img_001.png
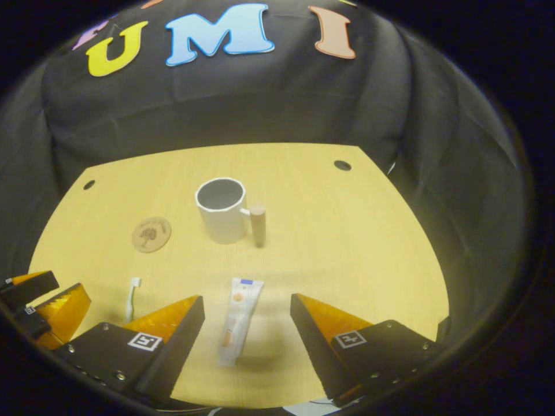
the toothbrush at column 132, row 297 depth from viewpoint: 20.8 centimeters.
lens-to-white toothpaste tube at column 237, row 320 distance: 21.7 centimeters.
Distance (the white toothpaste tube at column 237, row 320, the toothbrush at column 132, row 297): 19.3 centimeters.
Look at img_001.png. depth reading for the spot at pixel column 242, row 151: 55.5 centimeters.
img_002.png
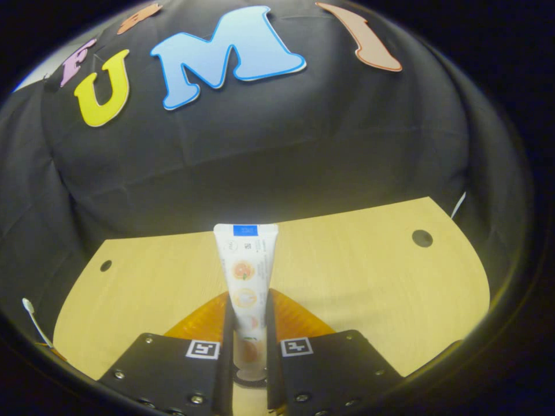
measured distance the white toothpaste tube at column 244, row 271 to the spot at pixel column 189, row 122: 37.3 centimeters.
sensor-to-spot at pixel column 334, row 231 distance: 39.0 centimeters.
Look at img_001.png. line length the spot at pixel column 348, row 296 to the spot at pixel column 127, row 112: 84.5 centimeters.
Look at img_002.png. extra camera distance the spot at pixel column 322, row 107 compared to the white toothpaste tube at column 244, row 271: 20.2 centimeters.
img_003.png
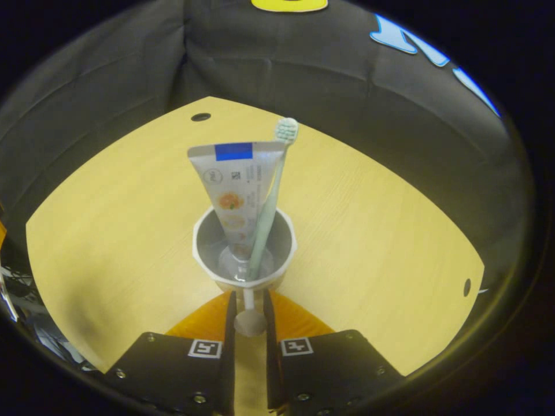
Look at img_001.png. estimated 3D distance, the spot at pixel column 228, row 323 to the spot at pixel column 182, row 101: 64.6 centimeters.
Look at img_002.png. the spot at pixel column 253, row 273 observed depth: 11.2 centimeters.
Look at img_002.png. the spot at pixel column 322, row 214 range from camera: 45.4 centimeters.
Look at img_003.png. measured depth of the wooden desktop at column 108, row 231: 21.5 centimeters.
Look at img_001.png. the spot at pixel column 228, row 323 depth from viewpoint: 21.3 centimeters.
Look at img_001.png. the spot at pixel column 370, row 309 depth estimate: 24.1 centimeters.
